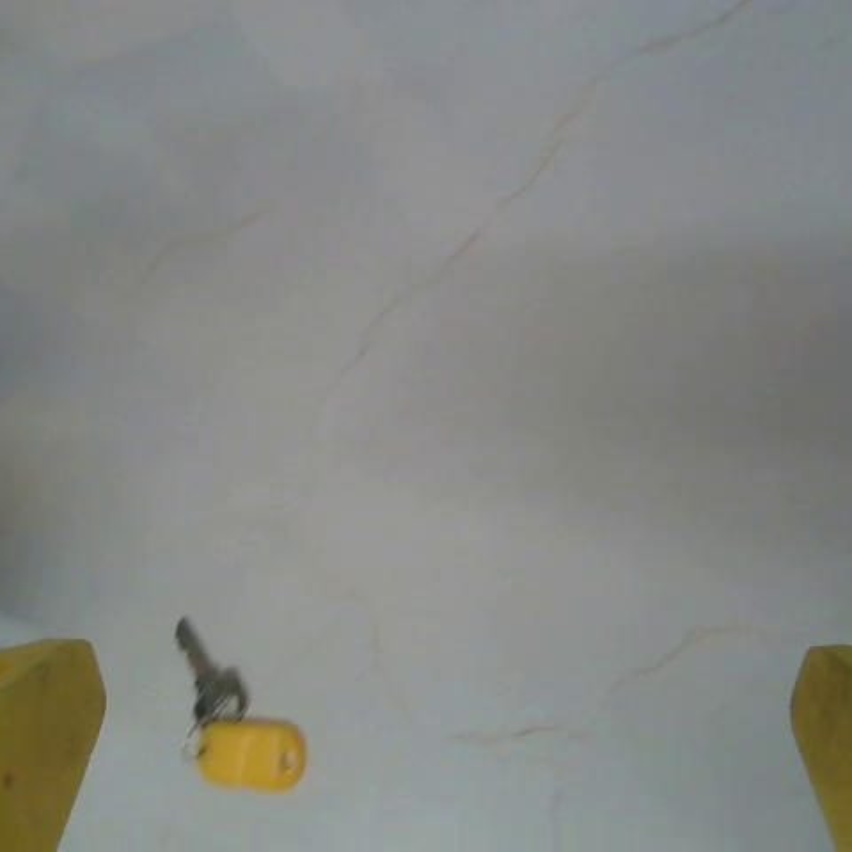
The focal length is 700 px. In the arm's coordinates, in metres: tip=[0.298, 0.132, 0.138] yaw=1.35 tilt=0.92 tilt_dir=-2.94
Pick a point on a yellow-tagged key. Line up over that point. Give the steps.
Yellow-tagged key: pixel (249, 753)
Going straight down, the gripper lands at: (653, 678)
Gap right in the image: about -0.146 m
Gap up in the image: about -0.028 m
Image right, in the arm's axes = (cos(yaw), sin(yaw)) = (cos(1.35), sin(1.35)) = (0.219, 0.976)
Image up, in the arm's axes = (-sin(yaw), cos(yaw)) = (-0.976, 0.219)
Move = gap right * image right + gap up * image up = -0.146 * (0.219, 0.976) + (-0.028) * (-0.976, 0.219) = (-0.005, -0.149) m
Goal = tip + move = (0.298, 0.132) + (-0.005, -0.149) = (0.293, -0.017) m
Length of the move = sqrt((-0.005)^2 + (-0.149)^2) = 0.149 m
Already lined up (within 0.02 m)? 0.149 >= 0.02, so no
